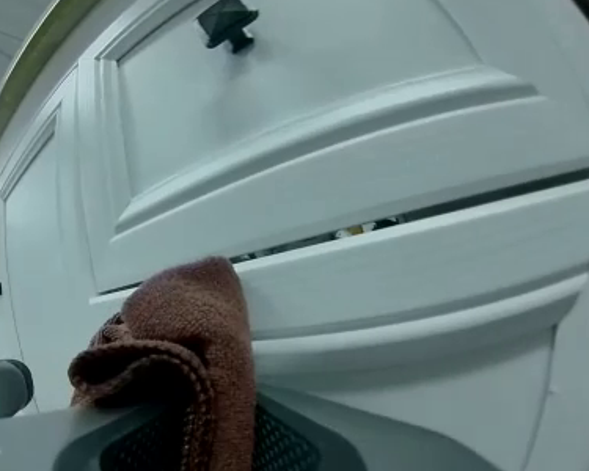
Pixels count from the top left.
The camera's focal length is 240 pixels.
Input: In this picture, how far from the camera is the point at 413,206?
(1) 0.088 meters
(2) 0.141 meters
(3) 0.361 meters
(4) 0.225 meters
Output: (1)
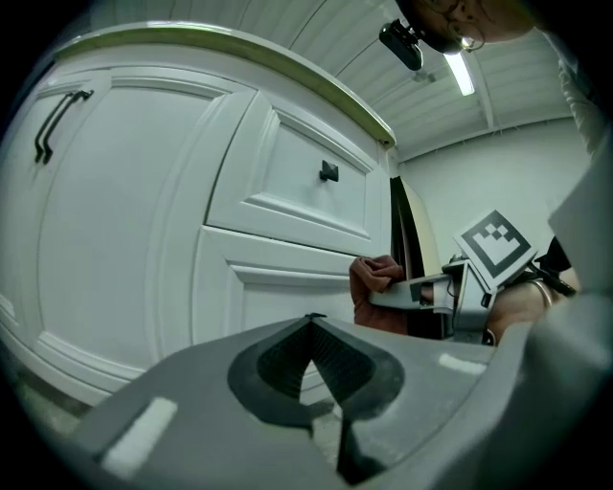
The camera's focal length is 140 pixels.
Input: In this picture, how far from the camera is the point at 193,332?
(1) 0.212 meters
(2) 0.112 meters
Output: (2)
